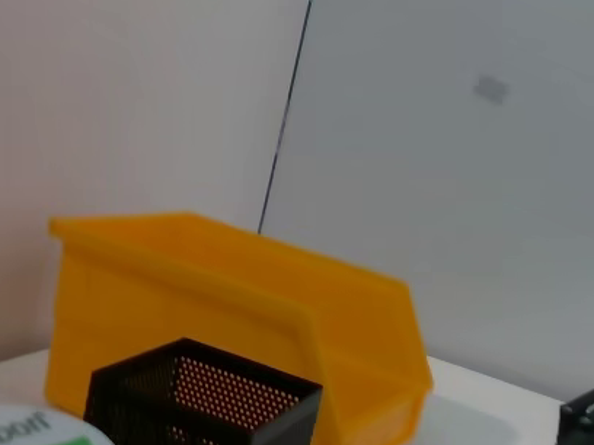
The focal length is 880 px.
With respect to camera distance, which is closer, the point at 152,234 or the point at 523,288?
the point at 152,234

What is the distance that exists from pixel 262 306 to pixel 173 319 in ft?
0.203

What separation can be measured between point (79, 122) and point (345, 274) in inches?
8.78

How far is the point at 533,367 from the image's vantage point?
0.834 m

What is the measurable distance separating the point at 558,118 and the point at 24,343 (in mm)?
500

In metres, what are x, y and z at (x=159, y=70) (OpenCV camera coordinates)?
(-0.109, -0.120, 0.708)

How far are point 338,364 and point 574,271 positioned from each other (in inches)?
12.83

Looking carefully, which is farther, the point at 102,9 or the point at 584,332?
the point at 584,332

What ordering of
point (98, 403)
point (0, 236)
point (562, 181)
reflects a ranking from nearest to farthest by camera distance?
point (98, 403) → point (0, 236) → point (562, 181)

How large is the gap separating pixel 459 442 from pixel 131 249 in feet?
0.973

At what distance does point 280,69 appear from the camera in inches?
34.60

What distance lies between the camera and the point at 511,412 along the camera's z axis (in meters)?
0.741

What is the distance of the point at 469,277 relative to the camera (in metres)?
0.850

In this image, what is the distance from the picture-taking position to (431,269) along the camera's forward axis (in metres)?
0.863

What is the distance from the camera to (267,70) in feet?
2.809

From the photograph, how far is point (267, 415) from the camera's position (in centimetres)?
38.7

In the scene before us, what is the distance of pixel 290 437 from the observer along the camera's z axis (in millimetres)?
348

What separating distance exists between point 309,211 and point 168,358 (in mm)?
527

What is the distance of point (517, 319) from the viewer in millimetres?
836

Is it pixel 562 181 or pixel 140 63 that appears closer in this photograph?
pixel 140 63

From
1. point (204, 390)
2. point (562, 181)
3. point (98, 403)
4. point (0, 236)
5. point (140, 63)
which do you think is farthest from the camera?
point (562, 181)

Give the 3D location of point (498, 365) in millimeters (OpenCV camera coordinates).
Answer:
(193, 138, 846)

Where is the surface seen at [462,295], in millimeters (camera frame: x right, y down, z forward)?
(160, 71, 854)
